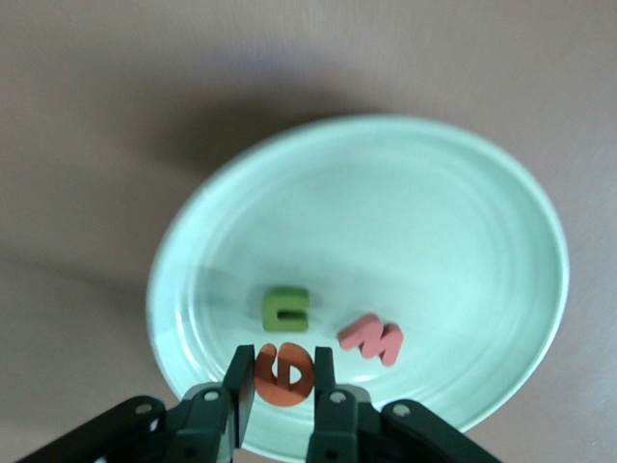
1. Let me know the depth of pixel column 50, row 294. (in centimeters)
Looks like 19.0 centimeters.
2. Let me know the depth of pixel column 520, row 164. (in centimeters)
Looks like 17.9 centimeters.
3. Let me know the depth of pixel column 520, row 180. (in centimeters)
Looks like 15.2 centimeters.
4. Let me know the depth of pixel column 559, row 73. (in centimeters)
Looks like 16.3 centimeters.
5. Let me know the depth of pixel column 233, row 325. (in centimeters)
Looks like 19.9 centimeters.
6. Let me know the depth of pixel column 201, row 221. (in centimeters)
Looks like 15.8 centimeters.
